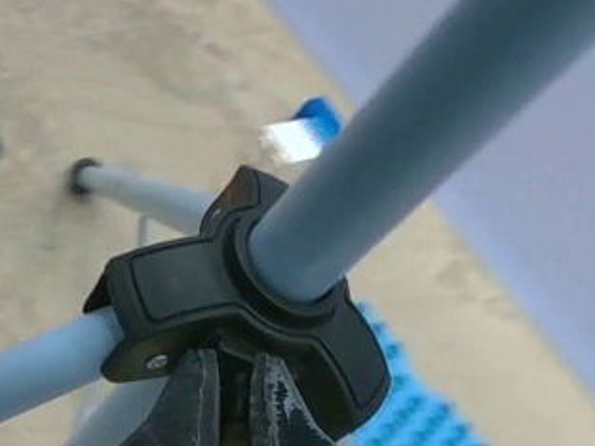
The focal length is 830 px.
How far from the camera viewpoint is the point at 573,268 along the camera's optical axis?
0.641 meters

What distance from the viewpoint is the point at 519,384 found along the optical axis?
0.596 metres

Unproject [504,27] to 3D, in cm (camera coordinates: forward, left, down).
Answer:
(11.1, -2.7, -2.5)

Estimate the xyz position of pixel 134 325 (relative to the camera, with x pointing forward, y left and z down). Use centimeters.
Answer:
(14.0, 2.8, 1.8)

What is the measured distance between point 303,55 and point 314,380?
0.566 m

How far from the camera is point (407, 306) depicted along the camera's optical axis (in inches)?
22.72

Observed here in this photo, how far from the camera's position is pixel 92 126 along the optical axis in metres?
0.510

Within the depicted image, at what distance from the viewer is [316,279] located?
0.148 meters

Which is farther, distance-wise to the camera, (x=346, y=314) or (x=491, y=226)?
(x=491, y=226)

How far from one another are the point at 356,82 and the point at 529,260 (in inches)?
7.98

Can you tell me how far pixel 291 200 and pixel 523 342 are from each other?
522mm

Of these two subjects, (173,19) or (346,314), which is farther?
(173,19)

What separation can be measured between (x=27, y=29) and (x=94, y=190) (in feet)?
0.475

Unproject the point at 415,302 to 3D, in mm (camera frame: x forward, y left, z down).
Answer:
(585, -81, 57)

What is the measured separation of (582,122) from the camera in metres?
0.613

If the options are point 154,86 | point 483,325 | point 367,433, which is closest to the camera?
point 367,433

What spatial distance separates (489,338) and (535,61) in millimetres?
516

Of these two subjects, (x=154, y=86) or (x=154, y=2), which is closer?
(x=154, y=86)

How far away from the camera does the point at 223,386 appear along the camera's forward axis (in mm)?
122

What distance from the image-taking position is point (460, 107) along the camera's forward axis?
4.69 inches

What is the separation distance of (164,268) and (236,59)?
512 millimetres

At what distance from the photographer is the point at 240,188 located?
0.173 meters

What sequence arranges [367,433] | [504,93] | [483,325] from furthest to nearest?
[483,325] → [367,433] → [504,93]
